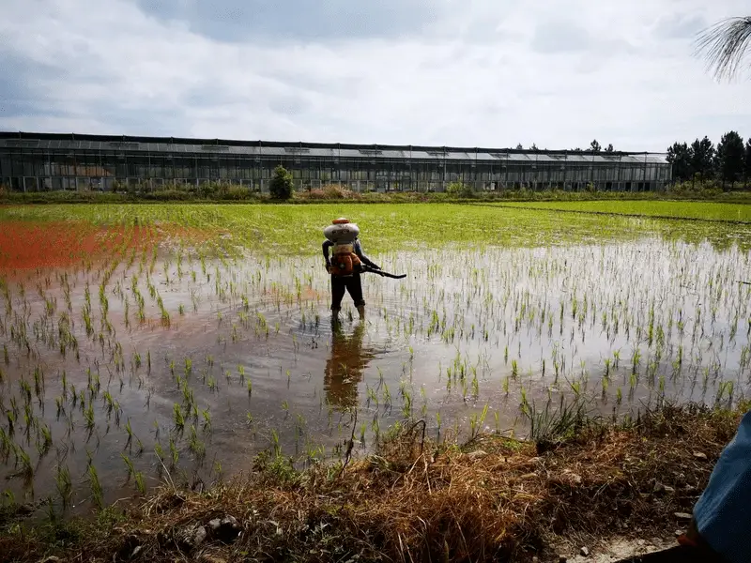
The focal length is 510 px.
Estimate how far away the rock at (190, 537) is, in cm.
213.1
